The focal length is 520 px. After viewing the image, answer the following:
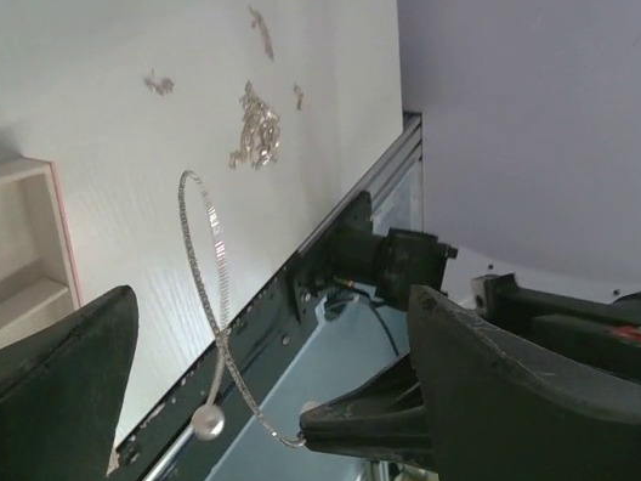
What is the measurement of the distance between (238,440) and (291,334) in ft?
0.417

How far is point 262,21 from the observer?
17.68 inches

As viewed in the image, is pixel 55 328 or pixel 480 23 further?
pixel 480 23

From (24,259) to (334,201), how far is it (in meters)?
0.400

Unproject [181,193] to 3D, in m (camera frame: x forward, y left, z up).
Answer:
(0.402, 0.110, 0.037)

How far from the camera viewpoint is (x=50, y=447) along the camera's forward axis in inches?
3.40

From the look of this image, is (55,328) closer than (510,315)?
Yes

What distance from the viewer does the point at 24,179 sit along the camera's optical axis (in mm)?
277

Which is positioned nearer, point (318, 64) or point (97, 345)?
point (97, 345)

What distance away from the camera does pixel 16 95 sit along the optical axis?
272mm

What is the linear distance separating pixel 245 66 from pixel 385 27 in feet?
0.988

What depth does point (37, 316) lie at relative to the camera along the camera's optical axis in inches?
11.79

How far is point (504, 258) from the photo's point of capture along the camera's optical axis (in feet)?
3.013

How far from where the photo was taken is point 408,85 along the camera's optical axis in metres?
0.818

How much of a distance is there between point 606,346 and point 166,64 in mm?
322

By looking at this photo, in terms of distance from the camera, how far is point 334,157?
616 mm

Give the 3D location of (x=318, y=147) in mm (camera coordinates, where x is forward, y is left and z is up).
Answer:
(577, 4, 103)
